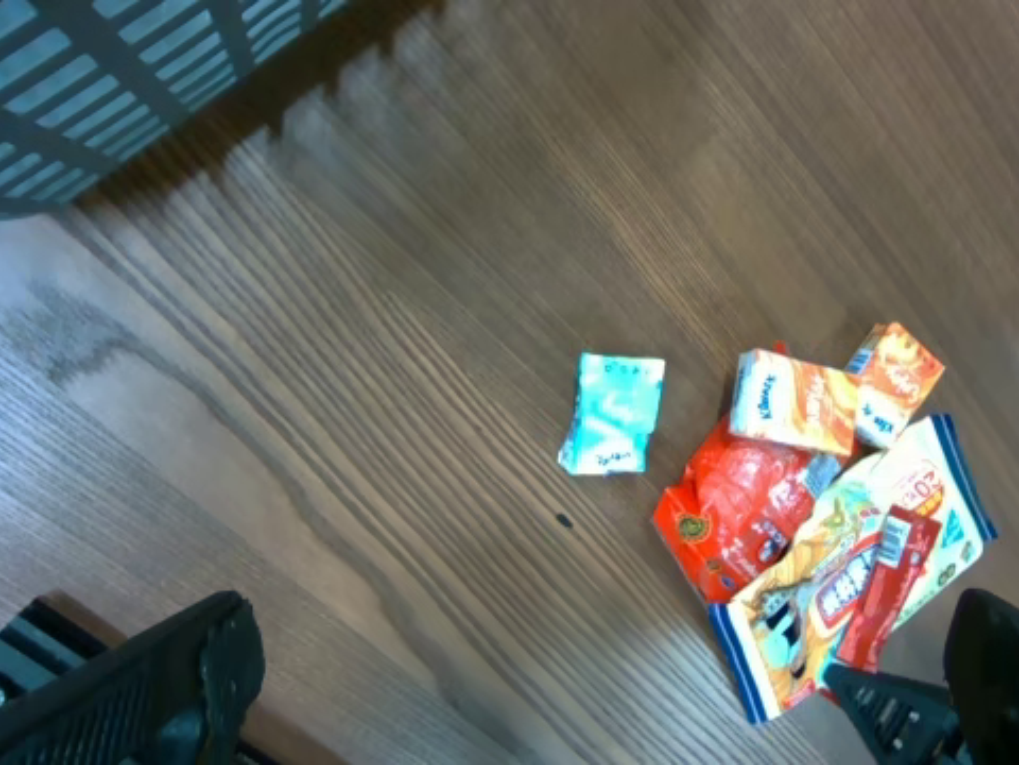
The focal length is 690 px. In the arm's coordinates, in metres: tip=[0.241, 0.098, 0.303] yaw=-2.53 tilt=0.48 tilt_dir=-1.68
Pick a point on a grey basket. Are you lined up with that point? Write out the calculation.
Grey basket: pixel (62, 77)
Where the gripper would land: (422, 389)
Error right in the image ≈ -0.114 m
Error up in the image ≈ 0.113 m
Image right, in the arm's axes = (cos(yaw), sin(yaw)) = (cos(-2.53), sin(-2.53)) = (-0.819, -0.574)
Image up, in the arm's axes = (-sin(yaw), cos(yaw)) = (0.574, -0.819)
Move = error right × image right + error up × image up = -0.114 × (-0.819, -0.574) + 0.113 × (0.574, -0.819) = (0.158, -0.027) m
Goal = tip + move = (0.241, 0.098) + (0.158, -0.027) = (0.399, 0.071) m
Distance to move = √(0.158² + (-0.027)²) = 0.160 m
Lined up (within 0.02 m)? 0.160 ≥ 0.02, so no
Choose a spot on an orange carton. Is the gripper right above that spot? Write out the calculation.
Orange carton: pixel (896, 368)
Where the gripper would land: (422, 389)
Error right in the image ≈ 0.311 m
Error up in the image ≈ 0.009 m
Image right, in the arm's axes = (cos(yaw), sin(yaw)) = (cos(-2.53), sin(-2.53)) = (-0.819, -0.574)
Image up, in the arm's axes = (-sin(yaw), cos(yaw)) = (0.574, -0.819)
Move = error right × image right + error up × image up = 0.311 × (-0.819, -0.574) + 0.009 × (0.574, -0.819) = (-0.250, -0.186) m
Goal = tip + move = (0.241, 0.098) + (-0.250, -0.186) = (-0.009, -0.088) m
Distance to move = √((-0.250)² + (-0.186)²) = 0.312 m
Lined up (within 0.02 m)? 0.312 ≥ 0.02, so no
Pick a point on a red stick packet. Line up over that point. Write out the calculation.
Red stick packet: pixel (911, 530)
Where the gripper would land: (422, 389)
Error right in the image ≈ 0.323 m
Error up in the image ≈ -0.102 m
Image right, in the arm's axes = (cos(yaw), sin(yaw)) = (cos(-2.53), sin(-2.53)) = (-0.819, -0.574)
Image up, in the arm's axes = (-sin(yaw), cos(yaw)) = (0.574, -0.819)
Move = error right × image right + error up × image up = 0.323 × (-0.819, -0.574) + (-0.102) × (0.574, -0.819) = (-0.323, -0.102) m
Goal = tip + move = (0.241, 0.098) + (-0.323, -0.102) = (-0.082, -0.004) m
Distance to move = √((-0.323)² + (-0.102)²) = 0.339 m
Lined up before the move (within 0.02 m)? 0.339 ≥ 0.02, so no
